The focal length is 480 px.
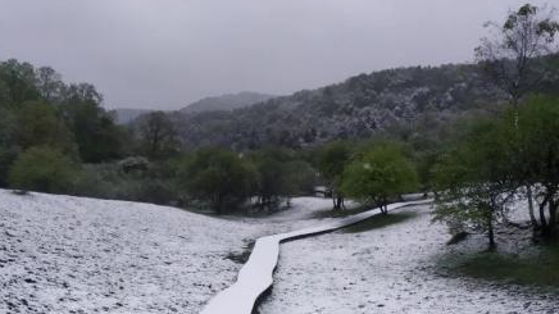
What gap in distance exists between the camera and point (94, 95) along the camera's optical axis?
244 feet

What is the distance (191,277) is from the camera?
16505 millimetres

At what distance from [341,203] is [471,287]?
36.1 m

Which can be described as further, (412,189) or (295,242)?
(412,189)

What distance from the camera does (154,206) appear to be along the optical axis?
34.3m

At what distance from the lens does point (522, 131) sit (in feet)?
59.2

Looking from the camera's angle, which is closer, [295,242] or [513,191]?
[513,191]

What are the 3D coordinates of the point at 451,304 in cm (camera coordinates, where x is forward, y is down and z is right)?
(1387, 421, 492)

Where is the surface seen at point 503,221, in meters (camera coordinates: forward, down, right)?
(19.98, 2.64, 9.23)

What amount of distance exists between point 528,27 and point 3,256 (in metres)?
26.8

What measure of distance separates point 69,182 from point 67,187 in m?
0.58

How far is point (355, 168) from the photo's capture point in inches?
1415

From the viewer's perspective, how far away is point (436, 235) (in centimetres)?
2462

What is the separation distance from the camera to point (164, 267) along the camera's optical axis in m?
17.5

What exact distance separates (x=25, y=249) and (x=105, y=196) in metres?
32.3

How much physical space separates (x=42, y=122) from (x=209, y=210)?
21803 millimetres

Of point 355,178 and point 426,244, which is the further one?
point 355,178

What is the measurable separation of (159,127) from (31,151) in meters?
42.8

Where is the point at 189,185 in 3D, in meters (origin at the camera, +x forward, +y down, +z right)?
(53.15, 3.16, -10.16)

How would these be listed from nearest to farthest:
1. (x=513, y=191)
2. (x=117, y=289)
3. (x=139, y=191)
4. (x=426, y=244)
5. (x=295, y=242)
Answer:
(x=117, y=289) < (x=513, y=191) < (x=426, y=244) < (x=295, y=242) < (x=139, y=191)

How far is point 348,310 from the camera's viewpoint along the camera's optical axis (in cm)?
1370

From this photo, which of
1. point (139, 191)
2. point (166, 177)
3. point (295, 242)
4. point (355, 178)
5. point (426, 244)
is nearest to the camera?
point (426, 244)

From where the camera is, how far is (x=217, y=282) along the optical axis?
53.3ft
